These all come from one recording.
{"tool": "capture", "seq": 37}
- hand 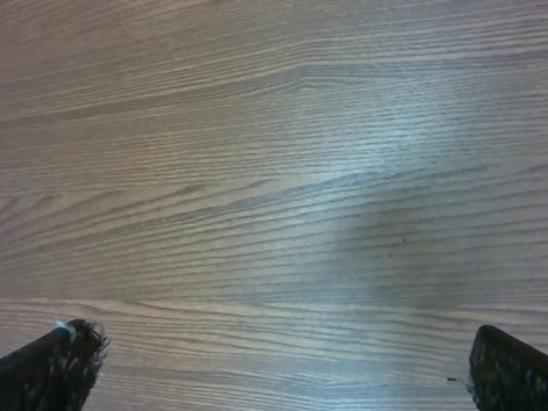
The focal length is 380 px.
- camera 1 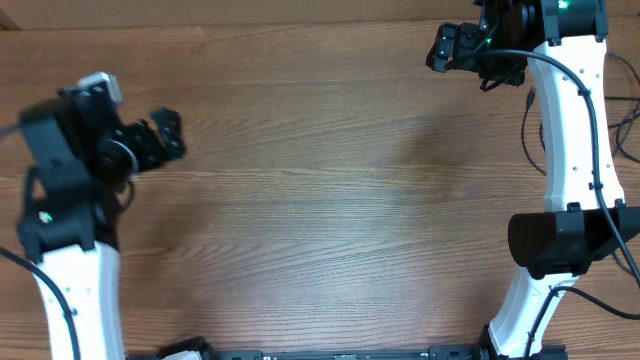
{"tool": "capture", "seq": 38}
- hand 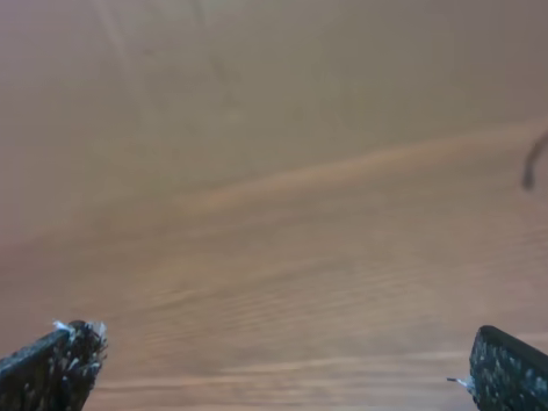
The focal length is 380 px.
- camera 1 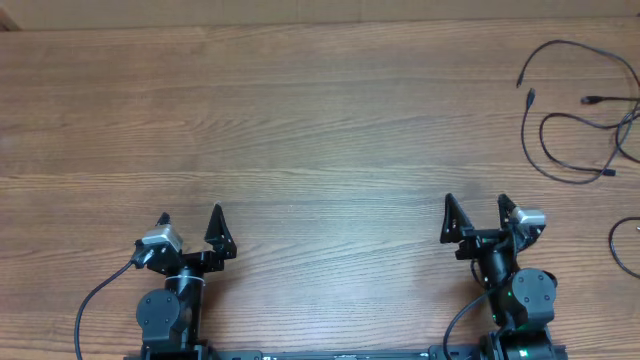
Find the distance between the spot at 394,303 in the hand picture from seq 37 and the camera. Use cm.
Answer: roughly 33.2 centimeters
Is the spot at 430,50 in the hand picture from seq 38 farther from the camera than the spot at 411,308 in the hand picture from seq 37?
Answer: yep
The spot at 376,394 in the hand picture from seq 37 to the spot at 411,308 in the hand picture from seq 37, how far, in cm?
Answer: roughly 8.8 centimeters
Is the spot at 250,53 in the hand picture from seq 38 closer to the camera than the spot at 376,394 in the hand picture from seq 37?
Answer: nope
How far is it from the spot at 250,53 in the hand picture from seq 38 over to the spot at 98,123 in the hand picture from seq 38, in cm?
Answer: roughly 28.3 centimeters
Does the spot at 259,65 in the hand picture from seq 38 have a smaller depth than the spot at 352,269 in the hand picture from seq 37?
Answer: nope
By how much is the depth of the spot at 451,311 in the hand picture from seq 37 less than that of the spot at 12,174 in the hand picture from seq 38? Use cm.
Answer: 38.7 centimeters
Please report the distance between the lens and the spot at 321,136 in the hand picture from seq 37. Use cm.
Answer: roughly 34.3 centimeters
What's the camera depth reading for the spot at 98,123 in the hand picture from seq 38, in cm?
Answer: roughly 63.3 centimeters
